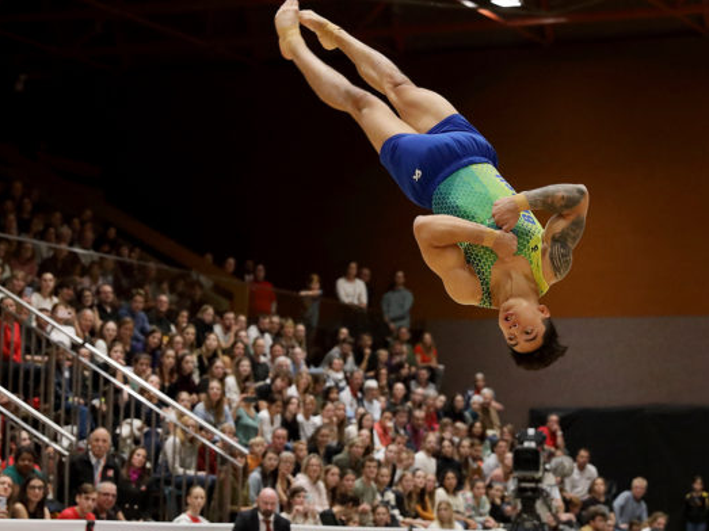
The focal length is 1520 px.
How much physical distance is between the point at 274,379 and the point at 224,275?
16.1 ft

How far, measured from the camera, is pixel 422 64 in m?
25.6

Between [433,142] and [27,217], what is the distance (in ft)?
42.4

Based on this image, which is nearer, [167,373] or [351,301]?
[167,373]

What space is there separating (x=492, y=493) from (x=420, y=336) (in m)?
6.10

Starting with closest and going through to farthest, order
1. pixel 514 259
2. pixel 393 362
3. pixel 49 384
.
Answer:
pixel 514 259 < pixel 49 384 < pixel 393 362

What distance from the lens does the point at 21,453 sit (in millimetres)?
13050

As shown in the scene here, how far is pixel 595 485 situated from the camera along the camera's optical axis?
813 inches

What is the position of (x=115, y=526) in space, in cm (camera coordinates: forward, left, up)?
(1171, 182, -199)

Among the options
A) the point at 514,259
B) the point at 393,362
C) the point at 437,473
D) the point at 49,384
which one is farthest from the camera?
the point at 393,362

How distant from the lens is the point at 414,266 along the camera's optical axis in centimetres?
2551

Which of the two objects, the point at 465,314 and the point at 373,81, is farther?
the point at 465,314

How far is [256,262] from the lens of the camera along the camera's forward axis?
2681 centimetres

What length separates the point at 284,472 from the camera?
595 inches

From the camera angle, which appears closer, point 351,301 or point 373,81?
point 373,81

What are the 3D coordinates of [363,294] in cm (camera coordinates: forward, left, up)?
(2331, -15, -45)

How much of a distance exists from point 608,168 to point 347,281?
4593 millimetres

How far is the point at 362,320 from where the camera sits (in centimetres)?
2245

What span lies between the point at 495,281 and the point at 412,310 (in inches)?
684

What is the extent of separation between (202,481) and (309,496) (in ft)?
4.14

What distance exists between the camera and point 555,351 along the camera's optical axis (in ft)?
26.3

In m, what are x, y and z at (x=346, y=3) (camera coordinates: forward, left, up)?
(24.13, 0.13, 4.18)

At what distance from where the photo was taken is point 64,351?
15049 millimetres
